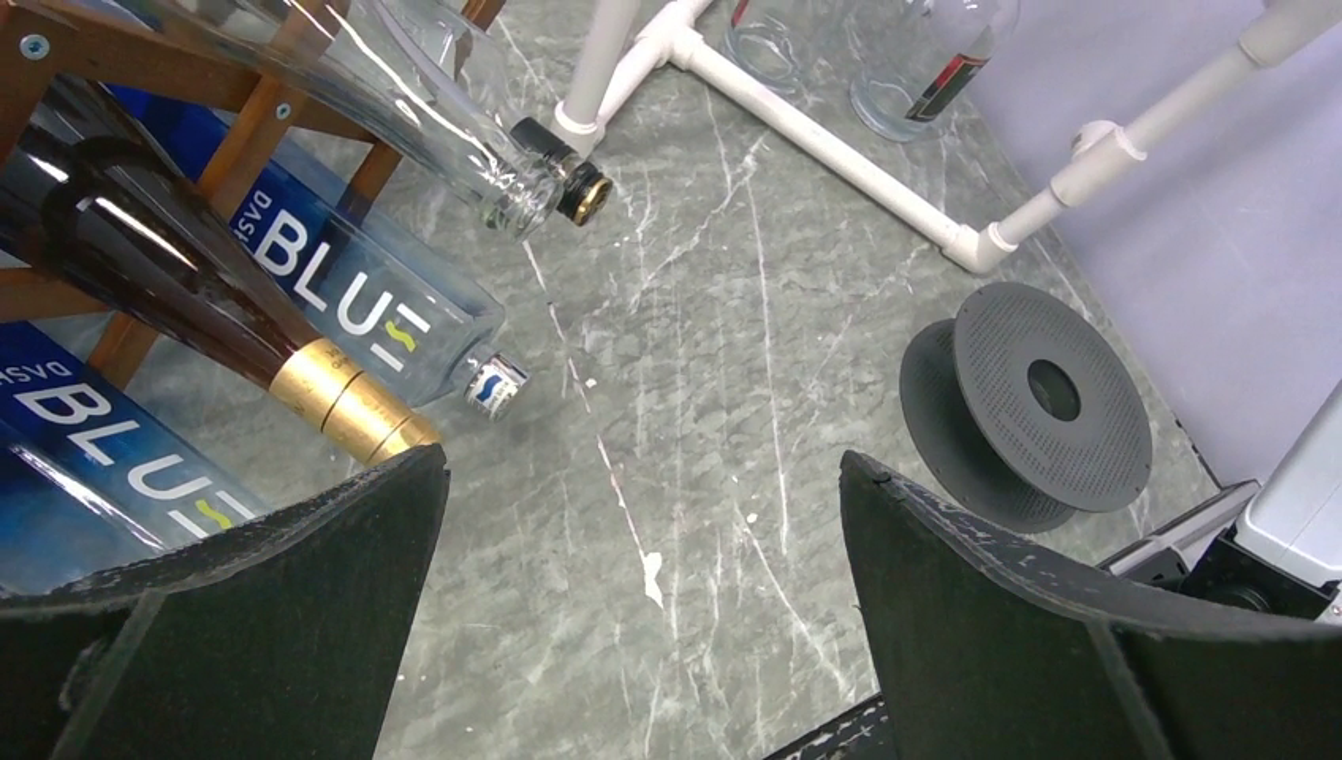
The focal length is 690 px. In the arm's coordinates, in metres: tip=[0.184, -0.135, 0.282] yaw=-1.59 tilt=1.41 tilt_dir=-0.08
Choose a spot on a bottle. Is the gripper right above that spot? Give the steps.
Bottle: pixel (109, 222)
Spot straight below the gripper: (469, 642)
Offset right in the picture ≈ -0.165 m
Offset up in the picture ≈ 0.108 m
Picture right, in the arm's axes = (cos(yaw), sin(yaw)) = (cos(-1.59), sin(-1.59)) = (-0.019, -1.000)
Picture up, in the arm's axes = (-sin(yaw), cos(yaw)) = (1.000, -0.019)
Move = offset right · picture right + offset up · picture up = -0.165 · (-0.019, -1.000) + 0.108 · (1.000, -0.019) = (0.111, 0.163) m
Target = tip + move = (0.184, -0.135) + (0.111, 0.163) = (0.295, 0.028) m
Length of the move = √(0.111² + 0.163²) = 0.197 m
Lined up (within 0.02 m)? 0.197 ≥ 0.02, so no
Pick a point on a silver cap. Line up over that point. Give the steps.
Silver cap: pixel (500, 379)
Spot straight below the gripper: (469, 642)
Offset right in the picture ≈ -0.014 m, ignoring height (the point only appears right of the landing spot because of the viewpoint)
Offset up in the picture ≈ 0.114 m
Picture right, in the arm's axes = (cos(yaw), sin(yaw)) = (cos(-1.59), sin(-1.59)) = (-0.019, -1.000)
Picture up, in the arm's axes = (-sin(yaw), cos(yaw)) = (1.000, -0.019)
Move = offset right · picture right + offset up · picture up = -0.014 · (-0.019, -1.000) + 0.114 · (1.000, -0.019) = (0.114, 0.012) m
Target = tip + move = (0.184, -0.135) + (0.114, 0.012) = (0.298, -0.123) m
Length of the move = √(0.114² + 0.012²) = 0.115 m
Lined up before moving (within 0.02 m)? 0.115 ≥ 0.02, so no
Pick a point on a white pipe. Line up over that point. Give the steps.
White pipe: pixel (589, 75)
Spot straight below the gripper: (469, 642)
Offset right in the picture ≈ 0.011 m
Offset up in the picture ≈ 0.346 m
Picture right, in the arm's axes = (cos(yaw), sin(yaw)) = (cos(-1.59), sin(-1.59)) = (-0.019, -1.000)
Picture up, in the arm's axes = (-sin(yaw), cos(yaw)) = (1.000, -0.019)
Move = offset right · picture right + offset up · picture up = 0.011 · (-0.019, -1.000) + 0.346 · (1.000, -0.019) = (0.346, -0.018) m
Target = tip + move = (0.184, -0.135) + (0.346, -0.018) = (0.530, -0.153) m
Length of the move = √(0.346² + (-0.018)²) = 0.346 m
Lined up before moving (within 0.02 m)? 0.346 ≥ 0.02, so no
